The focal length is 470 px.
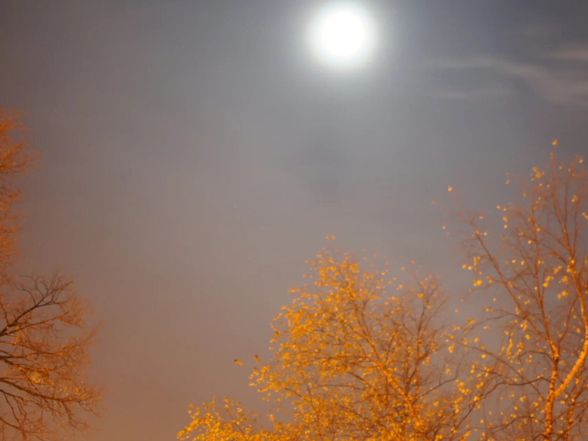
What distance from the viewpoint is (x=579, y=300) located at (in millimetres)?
5117

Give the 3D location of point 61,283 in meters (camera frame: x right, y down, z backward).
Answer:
(-3.88, 1.07, -8.26)

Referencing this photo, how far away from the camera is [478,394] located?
5307mm

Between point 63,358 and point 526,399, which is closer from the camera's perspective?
point 526,399

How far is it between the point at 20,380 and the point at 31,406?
0.91 meters

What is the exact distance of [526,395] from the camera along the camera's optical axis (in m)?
5.42

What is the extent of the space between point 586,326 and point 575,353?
1.86 feet

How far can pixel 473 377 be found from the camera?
5.35 meters

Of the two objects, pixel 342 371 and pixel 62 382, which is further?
pixel 62 382

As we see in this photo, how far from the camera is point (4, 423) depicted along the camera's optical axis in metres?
7.34

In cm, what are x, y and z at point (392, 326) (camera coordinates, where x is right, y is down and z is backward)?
(141, 150, -649)

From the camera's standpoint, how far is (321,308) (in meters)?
6.52

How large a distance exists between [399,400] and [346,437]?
85 cm

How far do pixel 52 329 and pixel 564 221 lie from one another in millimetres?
7775

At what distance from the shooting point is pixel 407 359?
6.29 metres

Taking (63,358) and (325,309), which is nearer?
(325,309)

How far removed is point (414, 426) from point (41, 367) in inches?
224

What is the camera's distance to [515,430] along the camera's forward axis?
6.06 meters

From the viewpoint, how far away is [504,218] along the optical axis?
5.45 metres

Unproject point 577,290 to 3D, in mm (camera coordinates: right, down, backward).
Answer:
(3194, 786, -4989)

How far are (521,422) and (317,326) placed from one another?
2.89 m
